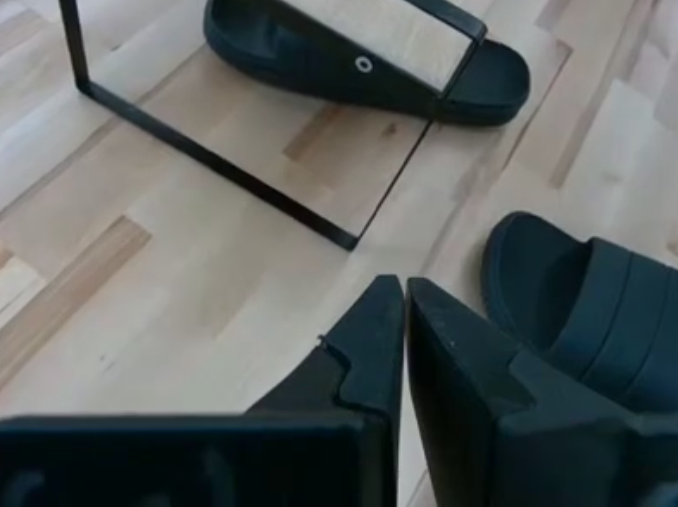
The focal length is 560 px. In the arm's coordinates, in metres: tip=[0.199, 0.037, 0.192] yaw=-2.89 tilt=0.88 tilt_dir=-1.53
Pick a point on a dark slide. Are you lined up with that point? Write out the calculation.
Dark slide: pixel (596, 306)
Where the gripper would land, going straight down: (276, 429)
Error right in the picture ≈ 0.169 m
Error up in the picture ≈ 0.063 m
Picture right, in the arm's axes = (cos(yaw), sin(yaw)) = (cos(-2.89), sin(-2.89)) = (-0.969, -0.249)
Picture up, in the arm's axes = (-sin(yaw), cos(yaw)) = (0.249, -0.969)
Move = error right × picture right + error up × picture up = 0.169 × (-0.969, -0.249) + 0.063 × (0.249, -0.969) = (-0.148, -0.103) m
Target = tip + move = (0.199, 0.037) + (-0.148, -0.103) = (0.051, -0.066) m
Length of the move = √((-0.148)² + (-0.103)²) = 0.180 m
Lined up (within 0.02 m)? 0.180 ≥ 0.02, so no
